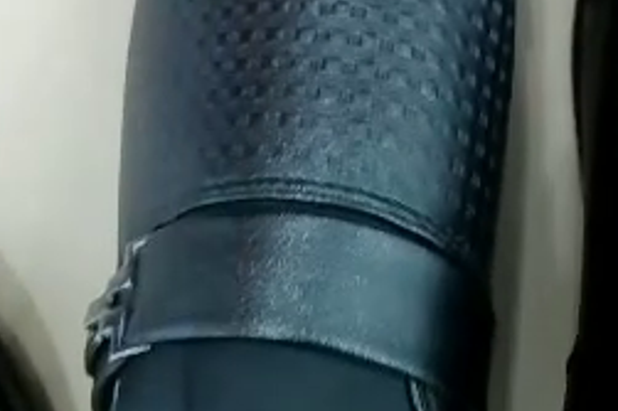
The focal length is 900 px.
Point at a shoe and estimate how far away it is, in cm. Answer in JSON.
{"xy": [291, 321], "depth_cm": 14.1}
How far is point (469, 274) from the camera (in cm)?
15.8
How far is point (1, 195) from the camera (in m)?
0.23
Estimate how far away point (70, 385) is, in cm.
25.0
